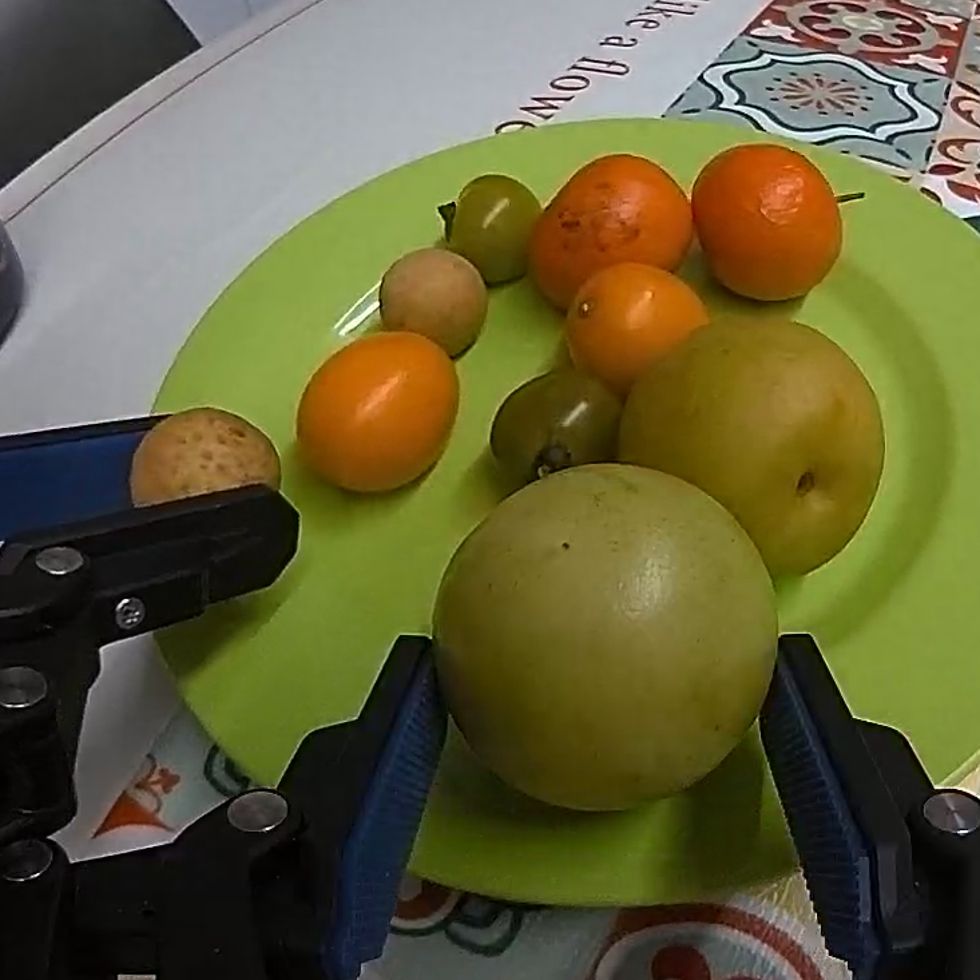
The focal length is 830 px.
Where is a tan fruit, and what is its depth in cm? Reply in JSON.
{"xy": [201, 449], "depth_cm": 13.2}
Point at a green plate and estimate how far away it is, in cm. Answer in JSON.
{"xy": [943, 613], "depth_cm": 14.2}
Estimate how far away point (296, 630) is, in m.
0.149
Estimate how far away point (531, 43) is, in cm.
35.4
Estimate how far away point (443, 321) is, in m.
0.192
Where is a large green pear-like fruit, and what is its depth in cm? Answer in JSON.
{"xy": [608, 613], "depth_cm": 9.5}
